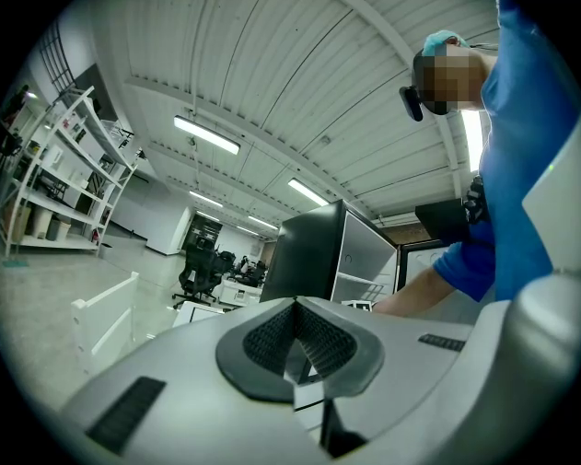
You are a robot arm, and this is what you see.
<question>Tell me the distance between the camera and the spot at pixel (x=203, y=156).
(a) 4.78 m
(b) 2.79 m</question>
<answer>b</answer>
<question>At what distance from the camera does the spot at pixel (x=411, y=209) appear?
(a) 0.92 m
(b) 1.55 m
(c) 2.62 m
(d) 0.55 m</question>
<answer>c</answer>
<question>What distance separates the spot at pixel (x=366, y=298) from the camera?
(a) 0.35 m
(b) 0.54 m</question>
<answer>b</answer>
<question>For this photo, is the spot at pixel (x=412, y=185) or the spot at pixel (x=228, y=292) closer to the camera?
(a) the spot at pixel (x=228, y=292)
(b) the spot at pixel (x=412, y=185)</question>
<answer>b</answer>
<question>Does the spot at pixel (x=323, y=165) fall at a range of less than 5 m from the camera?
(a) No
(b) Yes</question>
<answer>b</answer>
